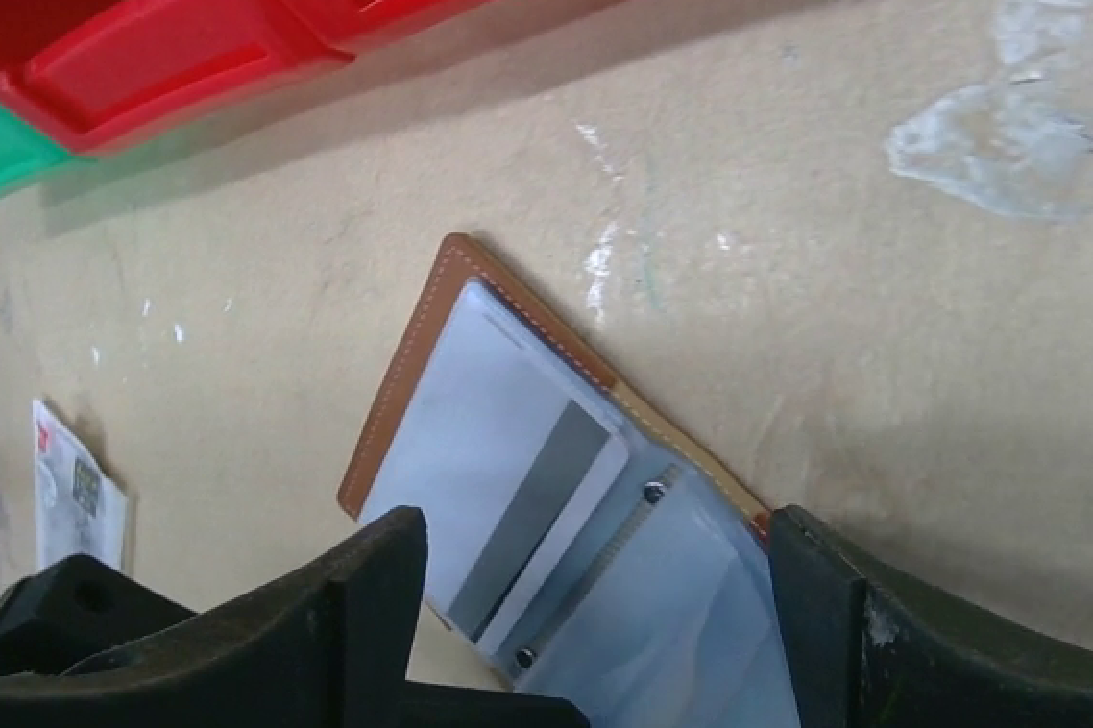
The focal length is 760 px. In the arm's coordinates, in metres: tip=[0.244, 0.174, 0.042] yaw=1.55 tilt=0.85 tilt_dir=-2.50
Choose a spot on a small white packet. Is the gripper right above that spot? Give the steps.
Small white packet: pixel (79, 504)
Going straight down, the gripper lands at: (660, 490)
Error right in the picture ≈ -0.311 m
Error up in the picture ≈ -0.063 m
Picture right, in the arm's axes = (cos(yaw), sin(yaw)) = (cos(1.55), sin(1.55)) = (0.021, 1.000)
Picture up, in the arm's axes = (-sin(yaw), cos(yaw)) = (-1.000, 0.021)
Move = error right × picture right + error up × picture up = -0.311 × (0.021, 1.000) + (-0.063) × (-1.000, 0.021) = (0.056, -0.312) m
Goal = tip + move = (0.244, 0.174) + (0.056, -0.312) = (0.300, -0.138) m
Length of the move = √(0.056² + (-0.312)²) = 0.317 m
Lined up (within 0.02 m)? 0.317 ≥ 0.02, so no
